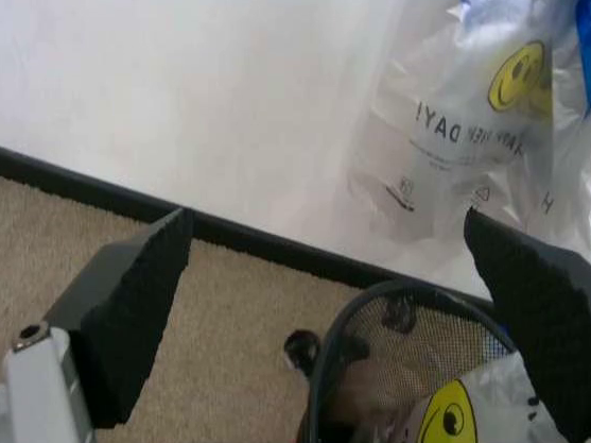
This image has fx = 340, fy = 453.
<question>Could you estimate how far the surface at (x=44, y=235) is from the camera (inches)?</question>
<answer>21.0 in.</answer>
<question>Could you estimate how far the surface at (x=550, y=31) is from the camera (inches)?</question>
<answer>12.7 in.</answer>
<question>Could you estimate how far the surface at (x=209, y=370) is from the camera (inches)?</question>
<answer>19.8 in.</answer>
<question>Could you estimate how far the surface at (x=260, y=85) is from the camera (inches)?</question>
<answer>16.9 in.</answer>
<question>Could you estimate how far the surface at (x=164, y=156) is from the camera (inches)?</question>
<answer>20.1 in.</answer>
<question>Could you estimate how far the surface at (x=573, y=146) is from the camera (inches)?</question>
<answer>13.8 in.</answer>
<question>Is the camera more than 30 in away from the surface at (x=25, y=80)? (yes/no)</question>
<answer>No.</answer>
